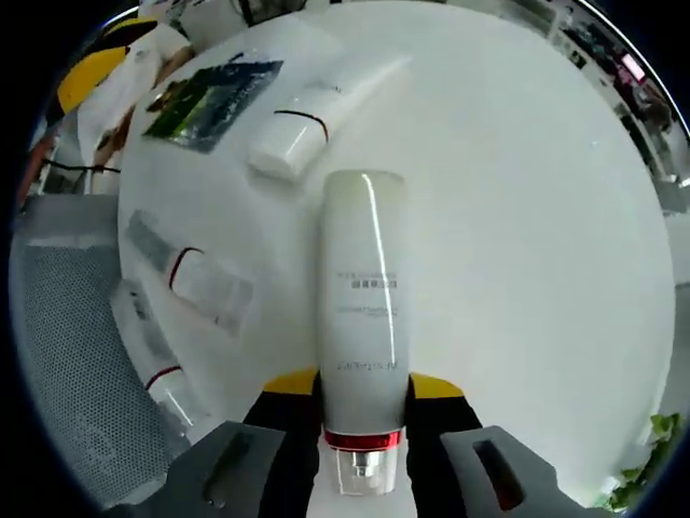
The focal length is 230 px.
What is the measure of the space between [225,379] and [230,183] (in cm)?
13.3

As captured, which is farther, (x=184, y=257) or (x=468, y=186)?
(x=468, y=186)

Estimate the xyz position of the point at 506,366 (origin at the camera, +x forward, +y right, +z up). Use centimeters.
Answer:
(12.2, 10.2, -6.7)

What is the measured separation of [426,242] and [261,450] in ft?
0.42

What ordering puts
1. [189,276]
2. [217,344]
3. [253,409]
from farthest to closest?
[217,344] > [189,276] > [253,409]

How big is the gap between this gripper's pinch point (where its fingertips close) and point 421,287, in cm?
5.1

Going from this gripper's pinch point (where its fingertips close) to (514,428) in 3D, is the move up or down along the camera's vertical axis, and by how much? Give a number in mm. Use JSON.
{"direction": "down", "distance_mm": 72}

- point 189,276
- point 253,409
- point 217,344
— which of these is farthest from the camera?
point 217,344

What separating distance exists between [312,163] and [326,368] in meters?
0.12

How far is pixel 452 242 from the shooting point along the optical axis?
0.13 meters

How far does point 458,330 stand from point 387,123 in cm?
15.0

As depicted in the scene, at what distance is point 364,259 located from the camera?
88mm

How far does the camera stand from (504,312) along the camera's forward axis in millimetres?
127

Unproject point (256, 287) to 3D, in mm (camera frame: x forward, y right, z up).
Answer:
(127, -61, -11)

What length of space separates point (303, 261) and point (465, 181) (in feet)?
0.39

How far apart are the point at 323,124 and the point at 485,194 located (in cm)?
11.7

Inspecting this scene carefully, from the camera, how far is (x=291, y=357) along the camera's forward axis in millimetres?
122

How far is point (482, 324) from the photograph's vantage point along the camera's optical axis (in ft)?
0.41

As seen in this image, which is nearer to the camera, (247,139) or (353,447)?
(353,447)

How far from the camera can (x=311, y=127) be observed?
11.1 cm

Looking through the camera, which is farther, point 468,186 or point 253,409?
point 468,186

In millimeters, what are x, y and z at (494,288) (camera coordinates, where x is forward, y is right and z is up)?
(129, 88, -13)

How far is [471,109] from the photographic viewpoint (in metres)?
0.15

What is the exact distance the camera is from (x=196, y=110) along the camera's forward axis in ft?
0.47

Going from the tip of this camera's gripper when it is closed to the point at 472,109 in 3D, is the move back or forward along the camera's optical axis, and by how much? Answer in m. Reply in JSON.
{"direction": "forward", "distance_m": 0.020}

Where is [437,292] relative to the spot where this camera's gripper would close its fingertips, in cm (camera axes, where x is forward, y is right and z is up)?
(0.0, 3.5, 4.1)

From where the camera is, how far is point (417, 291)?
128 mm
